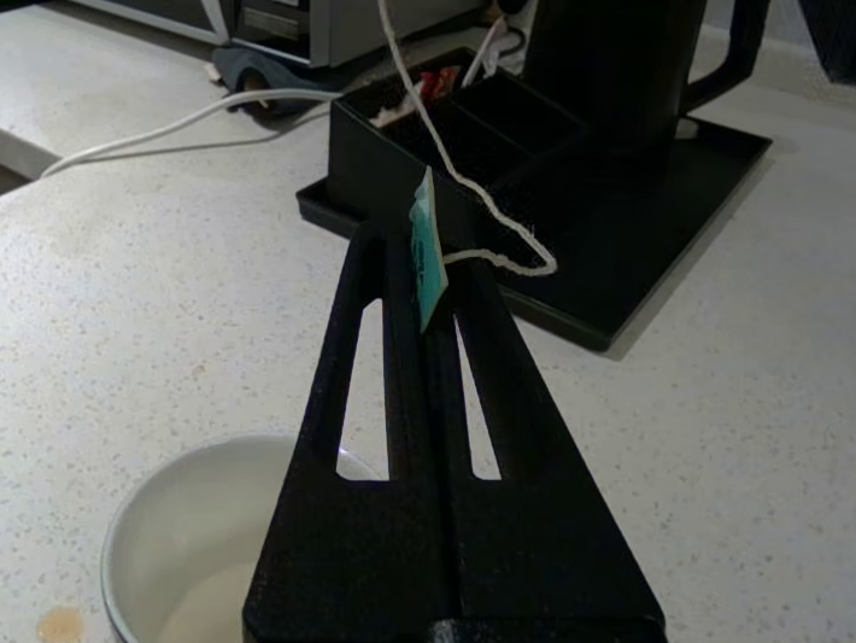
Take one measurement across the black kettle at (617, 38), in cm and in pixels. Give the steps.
Actual span ≈ 17.8 cm
Edge pixels: (531, 29), (757, 54)
Span in pixels = √((757 − 531)² + (54 − 29)²) = 227 px
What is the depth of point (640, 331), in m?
0.472
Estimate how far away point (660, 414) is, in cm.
41.5
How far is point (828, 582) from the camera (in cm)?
33.6
